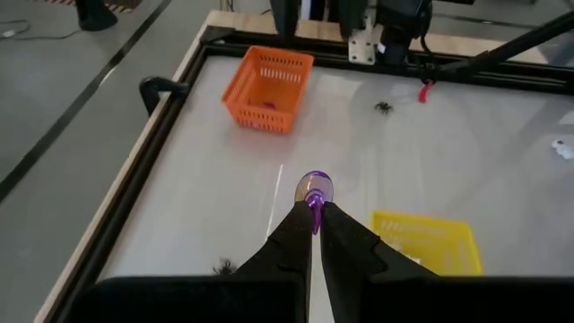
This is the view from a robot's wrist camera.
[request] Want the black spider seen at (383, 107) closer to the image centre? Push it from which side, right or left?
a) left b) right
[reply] b)
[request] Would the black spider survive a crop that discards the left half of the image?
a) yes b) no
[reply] a)
